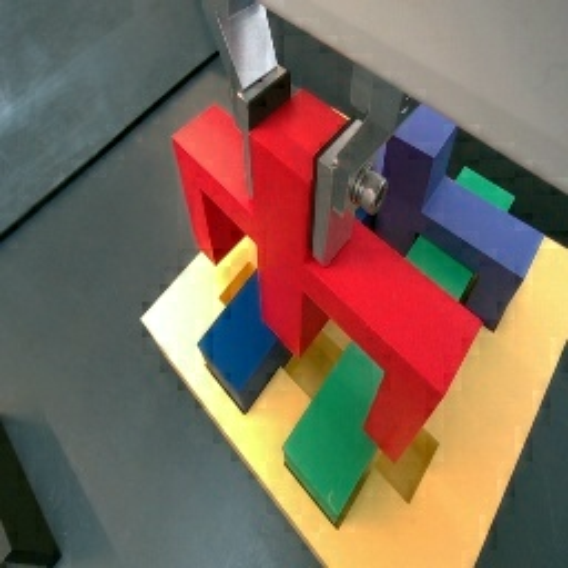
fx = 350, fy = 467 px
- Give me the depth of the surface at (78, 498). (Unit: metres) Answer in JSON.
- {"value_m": 0.259}
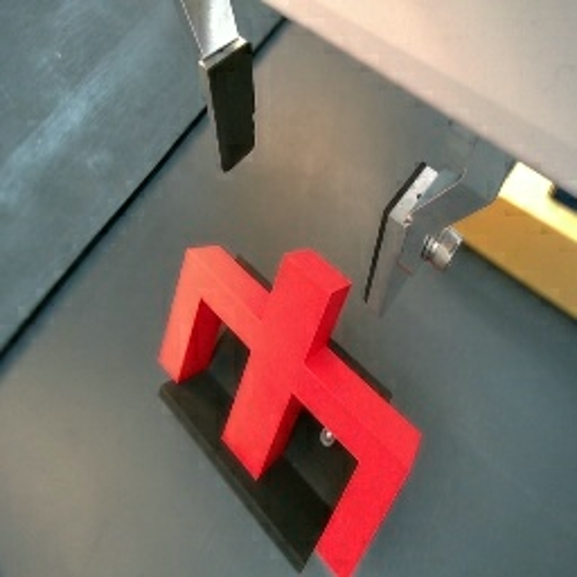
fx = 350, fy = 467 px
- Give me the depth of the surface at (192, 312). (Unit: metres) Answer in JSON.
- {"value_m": 0.223}
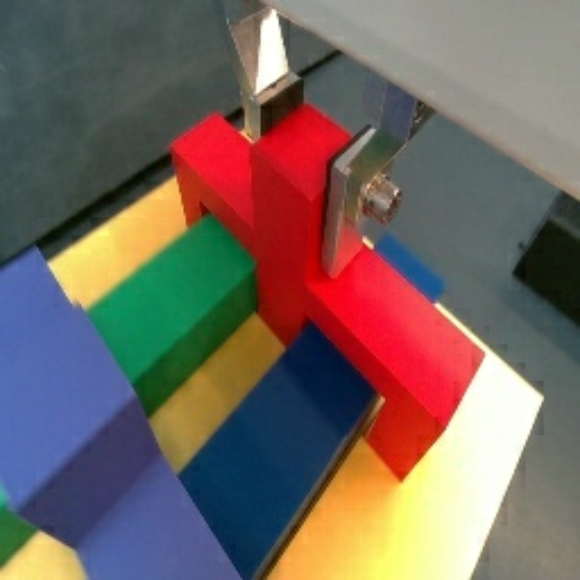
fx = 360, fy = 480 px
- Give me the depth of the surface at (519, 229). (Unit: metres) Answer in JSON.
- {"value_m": 0.319}
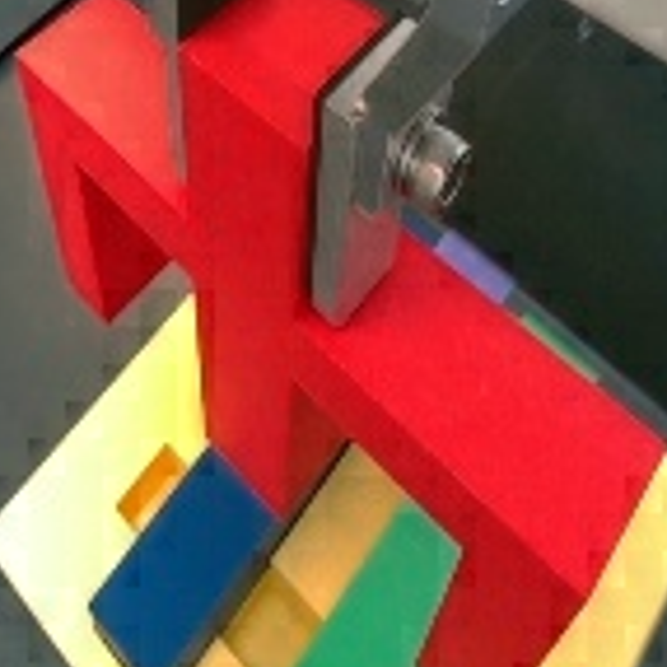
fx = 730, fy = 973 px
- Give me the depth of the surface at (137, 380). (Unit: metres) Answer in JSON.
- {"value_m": 0.337}
